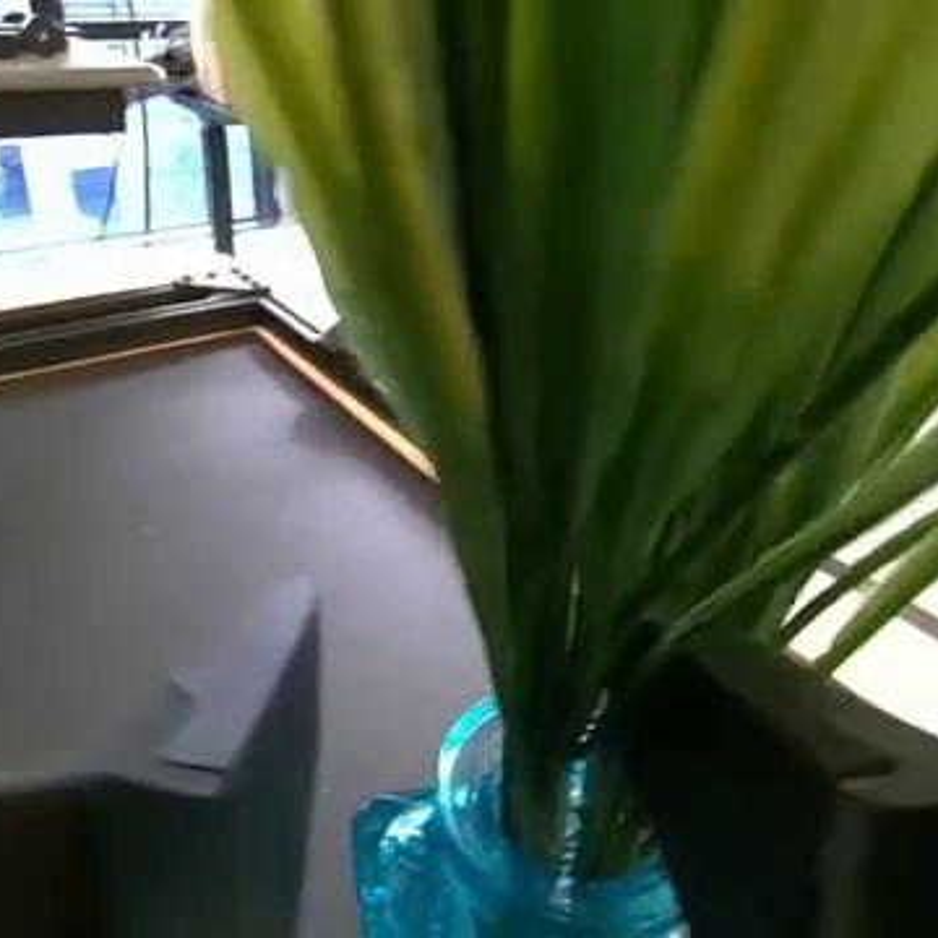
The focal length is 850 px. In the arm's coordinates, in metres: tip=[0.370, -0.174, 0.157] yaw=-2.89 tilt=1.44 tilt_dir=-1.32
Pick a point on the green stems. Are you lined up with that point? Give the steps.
Green stems: at (569, 600)
Going straight down, the gripper lands: below the picture
Offset right in the picture ≈ 0.005 m
Offset up in the picture ≈ -0.017 m, after correcting for the viewing angle (in raw pixels, the point is above the landing spot)
Picture right, in the arm's axes = (cos(yaw), sin(yaw)) = (cos(-2.89), sin(-2.89)) = (-0.969, -0.249)
Picture up, in the arm's axes = (-sin(yaw), cos(yaw)) = (0.249, -0.969)
Move = offset right * picture right + offset up * picture up = 0.005 * (-0.969, -0.249) + (-0.017) * (0.249, -0.969) = (-0.009, 0.015) m
New position = tip + move = (0.370, -0.174) + (-0.009, 0.015) = (0.361, -0.159) m
Distance to move = sqrt((-0.009)^2 + 0.015^2) = 0.017 m
Lined up (within 0.02 m)? 0.017 < 0.02, so yes
